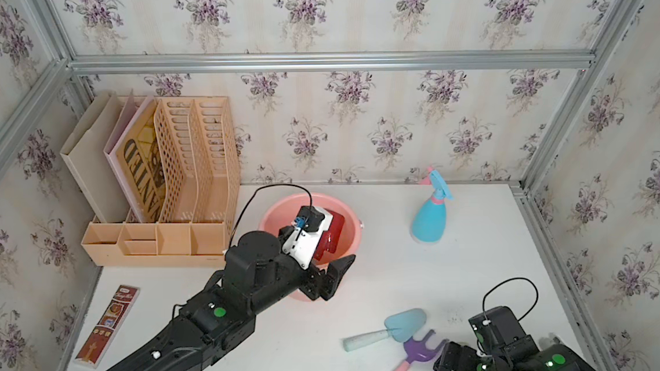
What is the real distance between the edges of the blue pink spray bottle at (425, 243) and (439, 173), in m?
0.205
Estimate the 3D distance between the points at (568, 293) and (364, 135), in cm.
64.7
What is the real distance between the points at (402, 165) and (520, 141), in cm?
32.6
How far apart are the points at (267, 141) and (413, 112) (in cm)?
39.9
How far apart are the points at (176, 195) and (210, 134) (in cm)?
18.9
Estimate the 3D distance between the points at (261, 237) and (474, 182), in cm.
90.6
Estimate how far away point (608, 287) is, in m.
0.977
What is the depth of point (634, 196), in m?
0.912
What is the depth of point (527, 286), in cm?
67.5
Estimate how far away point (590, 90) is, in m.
1.013
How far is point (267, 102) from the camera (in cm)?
108.3
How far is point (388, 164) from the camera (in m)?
1.232
